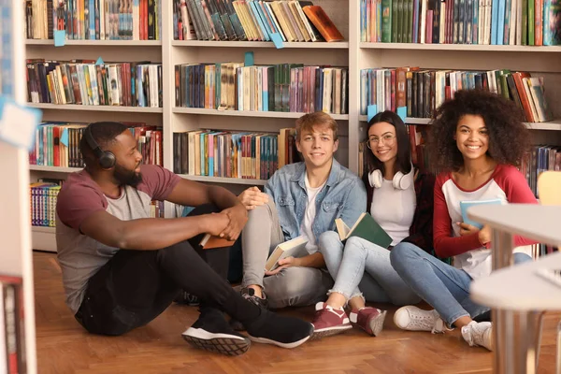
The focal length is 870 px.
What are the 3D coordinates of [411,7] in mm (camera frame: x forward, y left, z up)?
(3975, -599, 821)

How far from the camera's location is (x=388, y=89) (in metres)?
4.10

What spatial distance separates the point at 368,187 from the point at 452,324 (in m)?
0.89

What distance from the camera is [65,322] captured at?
353cm

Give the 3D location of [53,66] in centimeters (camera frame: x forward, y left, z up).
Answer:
(482, 126, 67)

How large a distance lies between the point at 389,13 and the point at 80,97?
1.80 m

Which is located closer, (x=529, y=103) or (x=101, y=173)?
(x=101, y=173)

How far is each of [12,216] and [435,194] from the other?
209cm

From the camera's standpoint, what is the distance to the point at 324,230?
3834 millimetres

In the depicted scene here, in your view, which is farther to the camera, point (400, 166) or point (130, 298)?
point (400, 166)

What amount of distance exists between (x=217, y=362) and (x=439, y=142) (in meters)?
1.29

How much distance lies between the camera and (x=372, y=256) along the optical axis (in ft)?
11.7

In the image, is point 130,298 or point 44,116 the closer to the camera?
point 130,298

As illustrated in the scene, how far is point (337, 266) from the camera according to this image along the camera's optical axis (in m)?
3.55

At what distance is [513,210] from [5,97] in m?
1.23

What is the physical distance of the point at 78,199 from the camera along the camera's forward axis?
10.1ft

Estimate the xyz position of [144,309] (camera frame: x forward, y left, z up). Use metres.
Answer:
(3.18, 0.50, -0.45)

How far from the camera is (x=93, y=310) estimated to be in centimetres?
322

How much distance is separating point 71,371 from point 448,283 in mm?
1434

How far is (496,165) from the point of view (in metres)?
3.45

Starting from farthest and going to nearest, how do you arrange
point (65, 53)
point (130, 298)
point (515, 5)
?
point (65, 53)
point (515, 5)
point (130, 298)

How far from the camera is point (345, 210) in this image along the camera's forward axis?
3.81 m

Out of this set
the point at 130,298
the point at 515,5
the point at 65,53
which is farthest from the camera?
the point at 65,53
